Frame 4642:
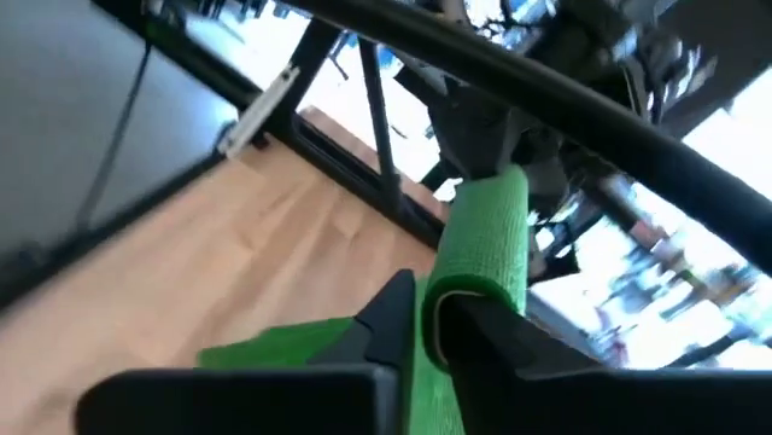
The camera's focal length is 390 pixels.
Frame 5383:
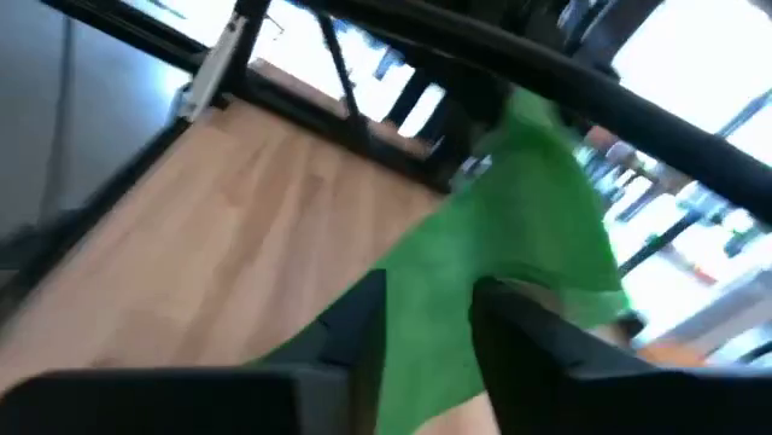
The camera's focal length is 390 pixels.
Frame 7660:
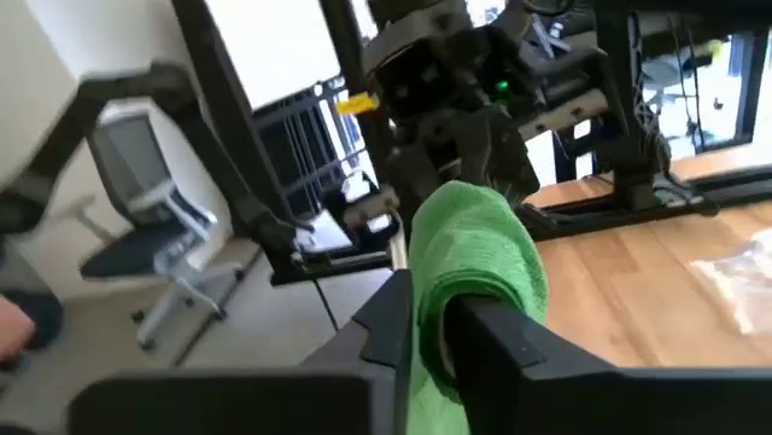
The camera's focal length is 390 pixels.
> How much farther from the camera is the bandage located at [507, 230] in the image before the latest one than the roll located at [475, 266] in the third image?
2.4 centimetres
